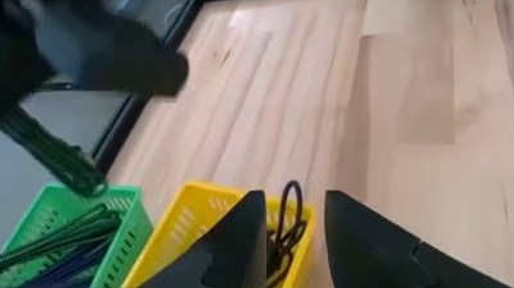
Q: Looking at the image, are the gripper's fingertips to the left or to the right of the green basket located at (59, 241)?
A: Right
Q: what side of the gripper is the yellow basket located at (183, 231) on, horizontally speaking, in this image?
A: Left
Q: Assess: does a 4.1 inches forward motion of the gripper take the fingertips past the green basket located at (59, 241)? Yes or no?
A: No
